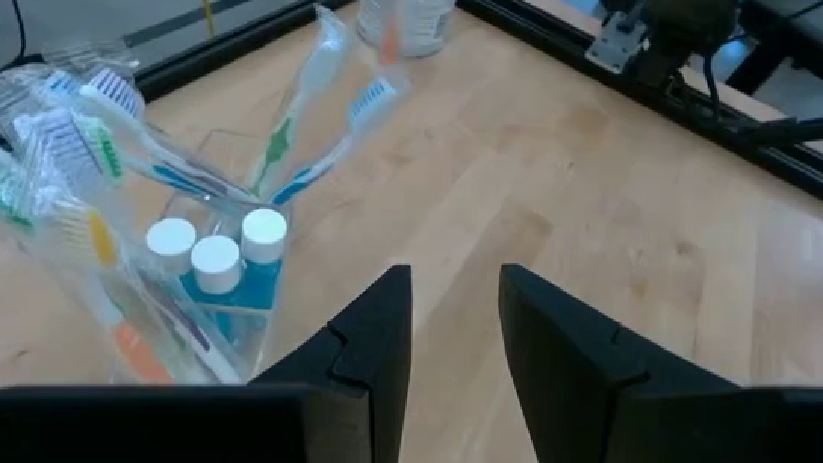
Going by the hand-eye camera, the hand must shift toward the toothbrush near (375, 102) up.
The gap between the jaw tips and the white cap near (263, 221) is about 164 mm.
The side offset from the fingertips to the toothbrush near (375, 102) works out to 26 mm to the left.
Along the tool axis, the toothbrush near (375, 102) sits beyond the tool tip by 133 mm.
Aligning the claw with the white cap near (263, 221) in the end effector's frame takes 84 mm to the left and 43 mm down.
